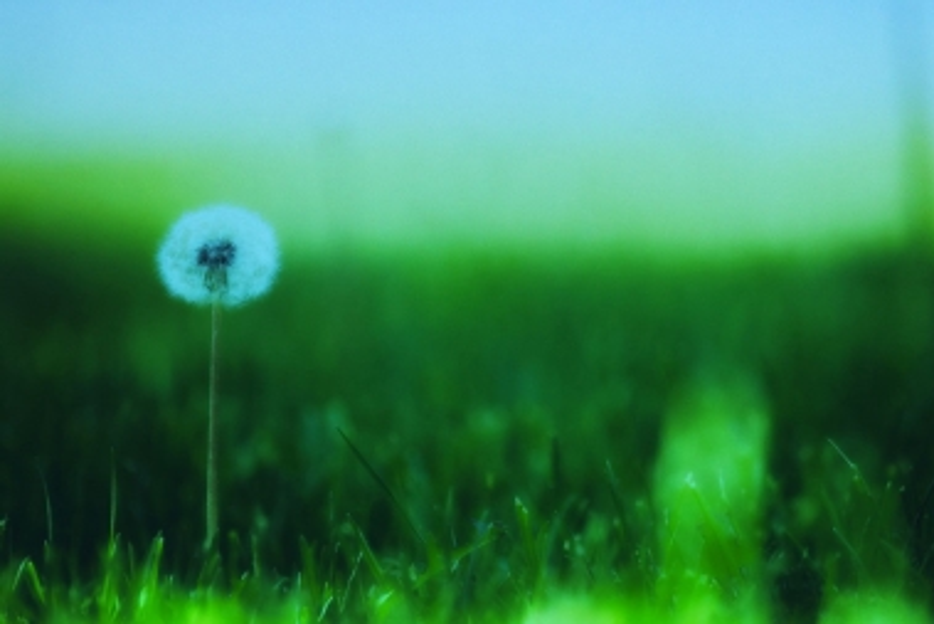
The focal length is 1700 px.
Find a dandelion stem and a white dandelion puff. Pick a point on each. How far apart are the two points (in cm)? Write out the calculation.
Dandelion stem: at (213, 435), depth: about 64.9 cm
White dandelion puff: at (218, 282), depth: about 67.6 cm
Gap across the image: about 5.9 cm
Depth gap = 67.6 - 64.9 = 2.7 cm
Distance = sqrt(gap across the image^2 + depth gap^2) = sqrt(5.9^2 + 2.7^2) = 6.5 cm
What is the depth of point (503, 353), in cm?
89.6
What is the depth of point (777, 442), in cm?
83.1
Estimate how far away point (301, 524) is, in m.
0.78
